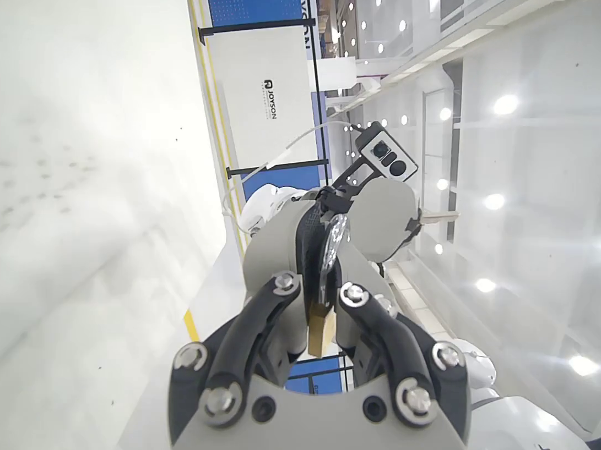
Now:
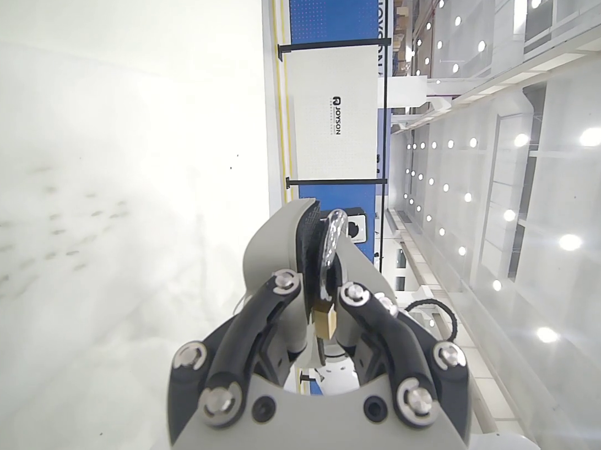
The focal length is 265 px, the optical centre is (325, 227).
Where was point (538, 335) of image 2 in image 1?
[478, 286]
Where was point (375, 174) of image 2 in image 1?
[316, 156]
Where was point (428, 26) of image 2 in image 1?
[351, 6]
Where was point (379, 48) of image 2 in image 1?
[304, 29]
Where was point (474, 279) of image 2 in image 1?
[419, 246]
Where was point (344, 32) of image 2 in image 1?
[268, 13]
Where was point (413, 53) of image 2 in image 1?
[339, 34]
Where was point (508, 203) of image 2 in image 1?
[440, 173]
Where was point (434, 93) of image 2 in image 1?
[363, 74]
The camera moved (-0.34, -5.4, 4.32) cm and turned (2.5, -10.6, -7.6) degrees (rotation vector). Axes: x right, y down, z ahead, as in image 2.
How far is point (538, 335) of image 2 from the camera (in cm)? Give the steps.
Match in image 1: (478, 286)
Lens distortion: too large to triangulate
Estimated depth ≈ 406.7 cm
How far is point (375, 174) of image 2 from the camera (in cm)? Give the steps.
Match in image 1: (316, 156)
Lens distortion: small
With the camera's turn undone = (316, 156) rotated by (-2.5, 10.6, 7.6) degrees = (374, 170)
Shift in y = 170 - 174 = -4 px, too small to triangulate
Estimated depth ≈ 295.3 cm
